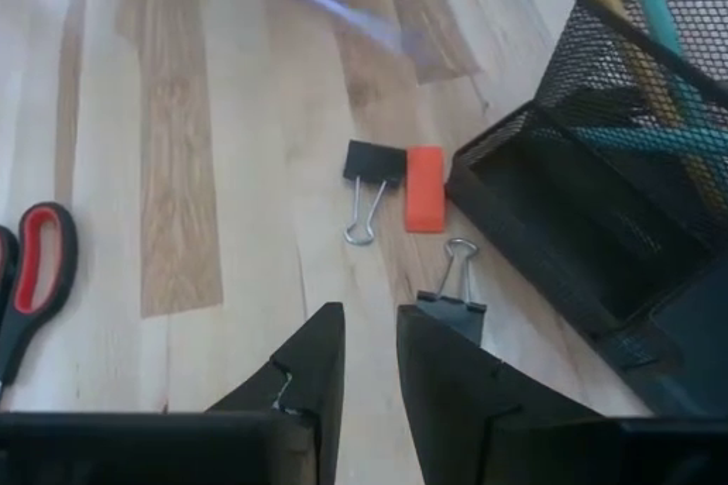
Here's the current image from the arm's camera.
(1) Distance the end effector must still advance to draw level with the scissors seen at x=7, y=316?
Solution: Roughly 0.117 m
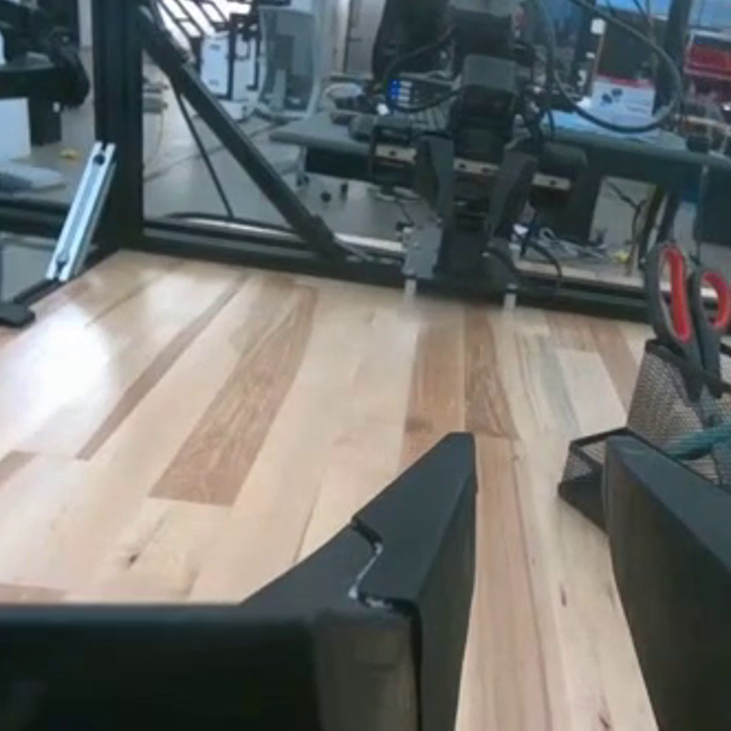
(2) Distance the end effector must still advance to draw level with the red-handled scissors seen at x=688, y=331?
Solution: Roughly 0.309 m
